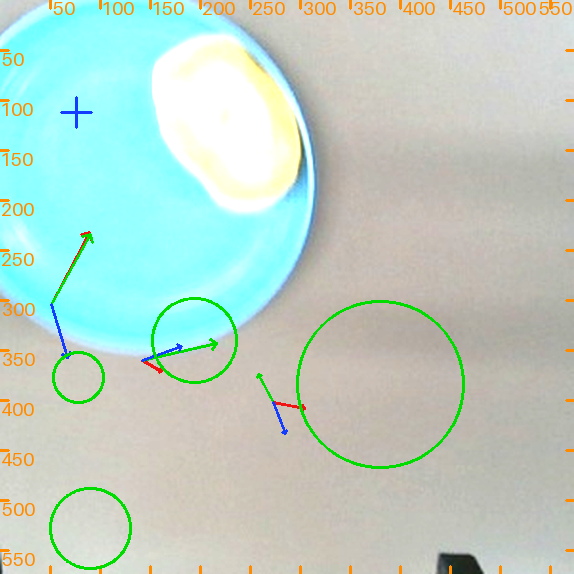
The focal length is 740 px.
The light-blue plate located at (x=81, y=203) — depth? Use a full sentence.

The distance between the lens and the light-blue plate located at (x=81, y=203) is 42.9 cm.

